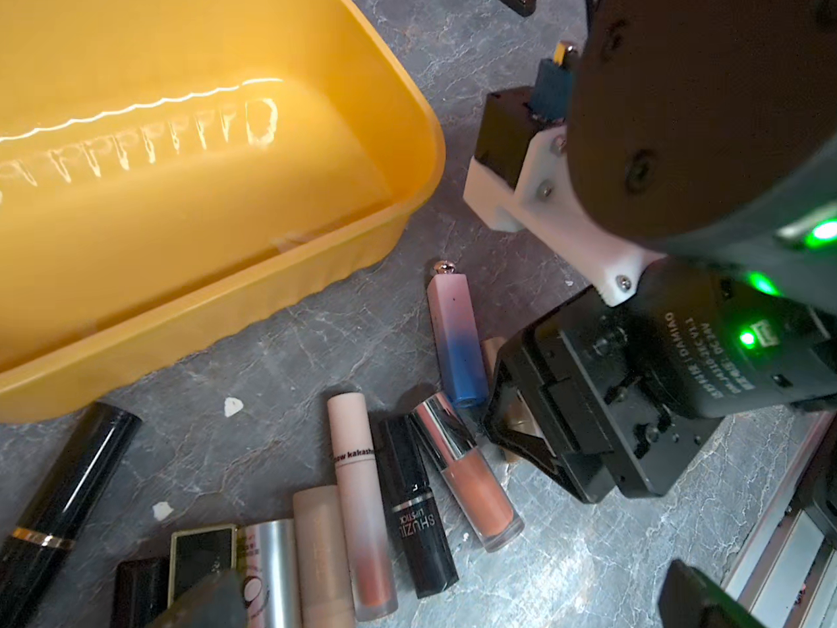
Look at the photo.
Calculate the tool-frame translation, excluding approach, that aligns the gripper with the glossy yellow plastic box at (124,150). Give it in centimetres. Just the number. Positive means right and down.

(-17.5, -6.6)

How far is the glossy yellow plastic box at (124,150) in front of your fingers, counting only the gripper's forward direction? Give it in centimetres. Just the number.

19.3

